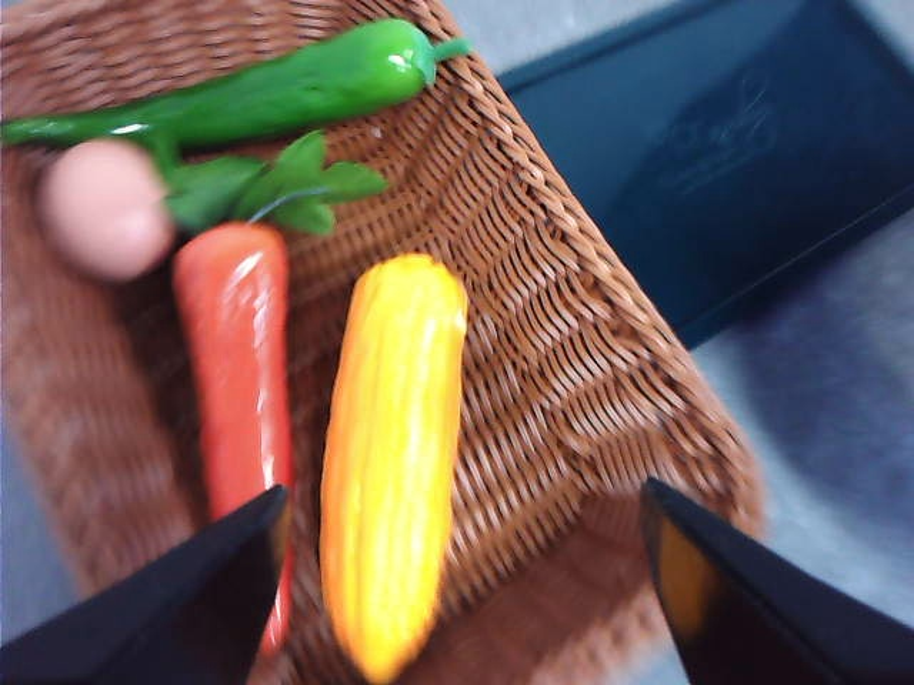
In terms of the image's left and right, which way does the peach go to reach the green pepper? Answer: Right
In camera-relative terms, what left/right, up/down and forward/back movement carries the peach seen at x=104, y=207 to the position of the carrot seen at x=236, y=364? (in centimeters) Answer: 4.9 cm right, 5.6 cm down and 0.8 cm back
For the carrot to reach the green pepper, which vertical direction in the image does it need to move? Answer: Up
